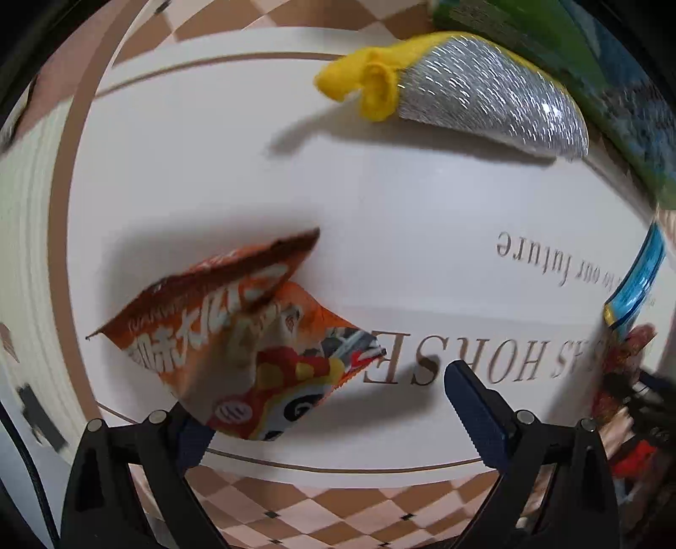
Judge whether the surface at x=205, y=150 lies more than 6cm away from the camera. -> Yes
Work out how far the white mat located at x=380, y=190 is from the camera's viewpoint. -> 8cm
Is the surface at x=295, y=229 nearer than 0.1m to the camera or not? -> Yes
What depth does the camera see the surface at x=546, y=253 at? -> 9cm
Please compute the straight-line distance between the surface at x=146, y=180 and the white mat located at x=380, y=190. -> 9cm
